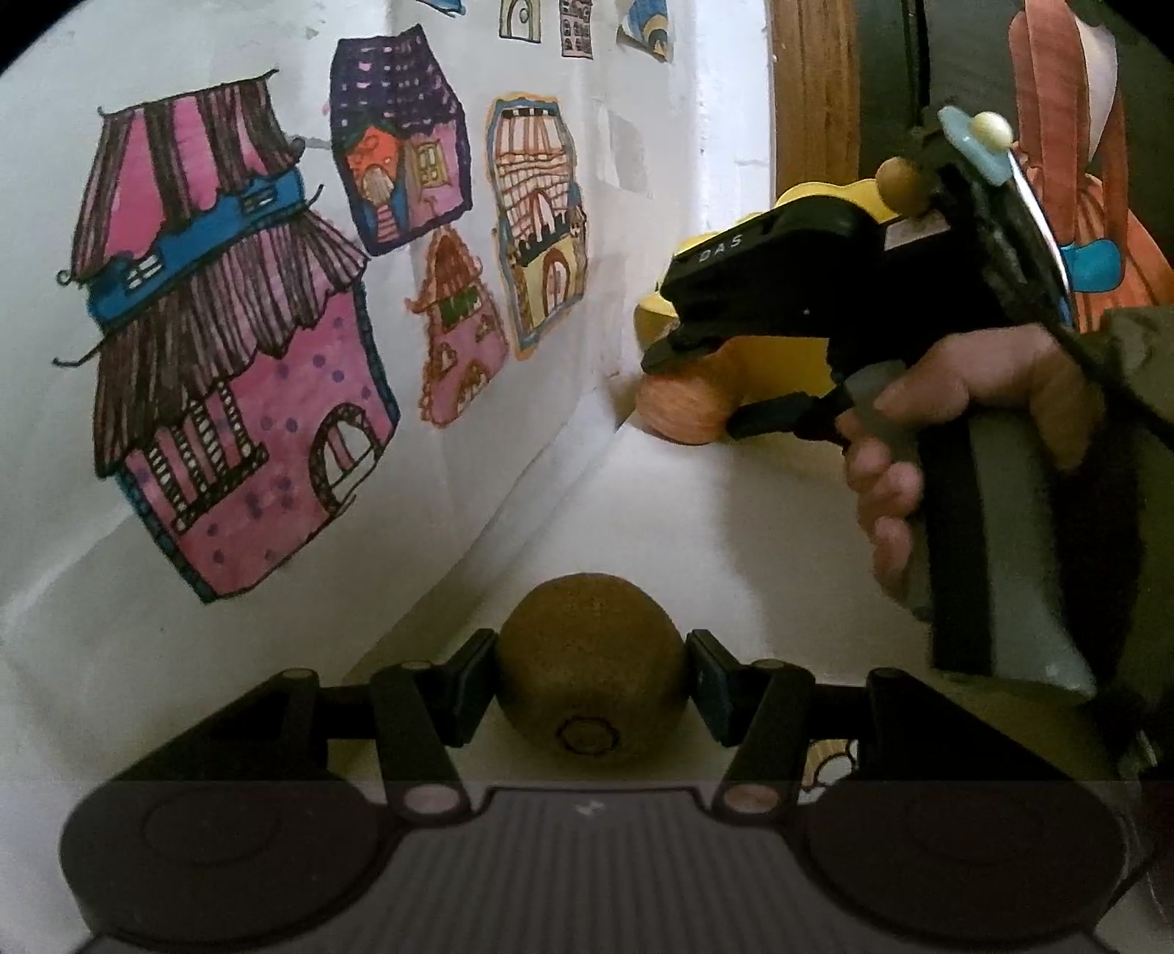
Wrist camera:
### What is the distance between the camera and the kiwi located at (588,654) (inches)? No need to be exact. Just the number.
5

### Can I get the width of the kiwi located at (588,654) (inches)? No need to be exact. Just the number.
2

